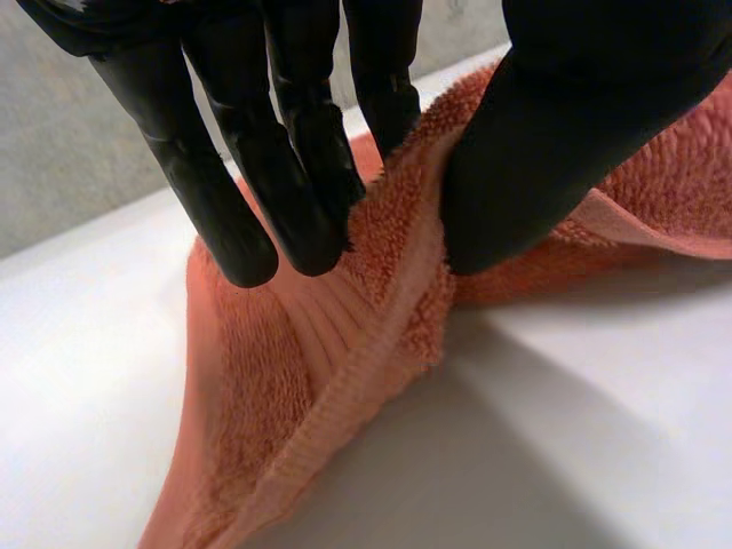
How much distance separates the camera from the point at (7, 361)? Answer in inches.

~11.3 inches

i need the depth for the point at (28, 110)
Answer in inches.

~20.0 inches

If I'm looking through this camera, how far away is the point at (112, 431)? Answer in inches.

~8.7 inches

From this vantage point, how far off is the point at (157, 215)? Answer in inches.

~18.8 inches

